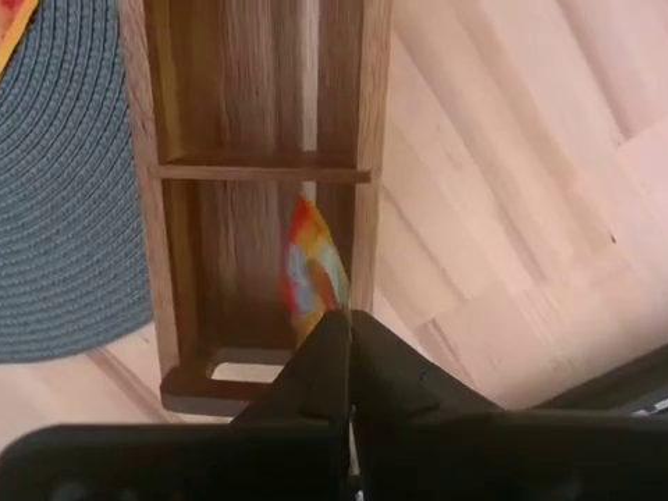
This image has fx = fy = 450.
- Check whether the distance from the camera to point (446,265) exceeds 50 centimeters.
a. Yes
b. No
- b
